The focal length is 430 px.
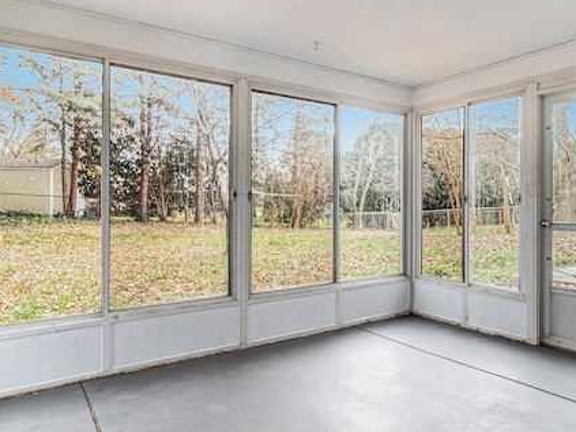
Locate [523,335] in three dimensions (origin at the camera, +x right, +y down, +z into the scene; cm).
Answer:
(237, 120, 430)

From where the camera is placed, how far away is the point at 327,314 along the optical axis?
15.4ft

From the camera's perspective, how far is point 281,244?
14.6ft

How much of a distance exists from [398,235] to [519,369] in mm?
2162

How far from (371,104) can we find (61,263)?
364cm

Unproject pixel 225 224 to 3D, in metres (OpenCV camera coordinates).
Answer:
(-0.60, 0.08, 4.11)

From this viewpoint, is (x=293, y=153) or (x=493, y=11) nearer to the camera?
(x=493, y=11)

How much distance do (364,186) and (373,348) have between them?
189 cm

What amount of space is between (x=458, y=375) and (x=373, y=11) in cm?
295

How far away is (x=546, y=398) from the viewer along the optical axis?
304 cm

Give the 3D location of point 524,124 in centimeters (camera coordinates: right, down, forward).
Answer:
(239, -92, 431)

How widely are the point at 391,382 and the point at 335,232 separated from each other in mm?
1869

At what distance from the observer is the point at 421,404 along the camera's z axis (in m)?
2.98

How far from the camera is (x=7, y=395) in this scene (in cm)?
306

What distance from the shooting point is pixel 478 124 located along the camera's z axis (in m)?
4.76

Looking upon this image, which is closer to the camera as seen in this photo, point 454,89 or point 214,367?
point 214,367

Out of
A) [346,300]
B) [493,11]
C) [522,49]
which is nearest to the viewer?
[493,11]

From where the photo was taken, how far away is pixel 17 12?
3093 millimetres

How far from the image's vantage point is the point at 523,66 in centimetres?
427

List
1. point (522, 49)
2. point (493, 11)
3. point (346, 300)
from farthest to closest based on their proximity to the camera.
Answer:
1. point (346, 300)
2. point (522, 49)
3. point (493, 11)

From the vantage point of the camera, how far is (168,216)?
12.5 ft

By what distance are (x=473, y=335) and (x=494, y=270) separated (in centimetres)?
74
